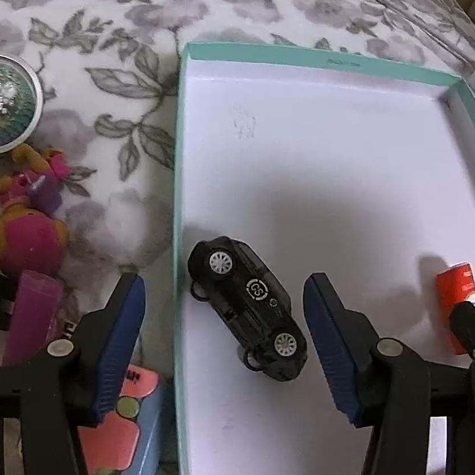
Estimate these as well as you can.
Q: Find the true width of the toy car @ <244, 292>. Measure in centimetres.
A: 3.0
